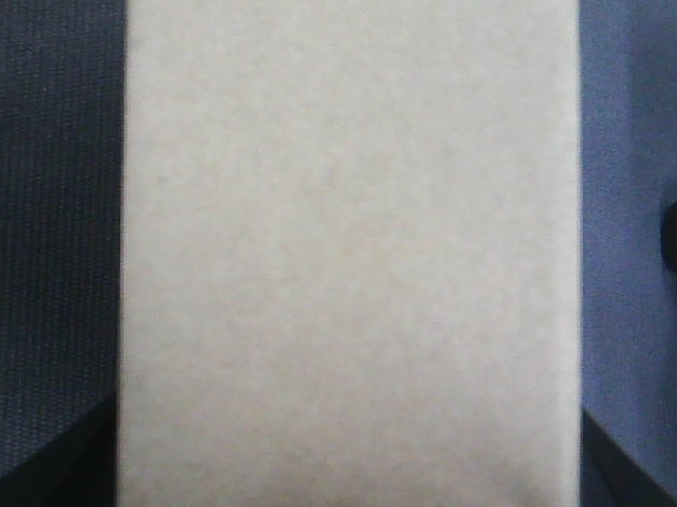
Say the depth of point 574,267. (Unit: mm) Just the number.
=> 76
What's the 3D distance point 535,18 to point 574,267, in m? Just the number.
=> 0.030
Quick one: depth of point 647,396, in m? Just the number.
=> 0.339
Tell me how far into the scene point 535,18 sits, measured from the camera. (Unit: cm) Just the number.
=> 7.6
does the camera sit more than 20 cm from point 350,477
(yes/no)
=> no
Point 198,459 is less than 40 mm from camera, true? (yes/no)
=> no
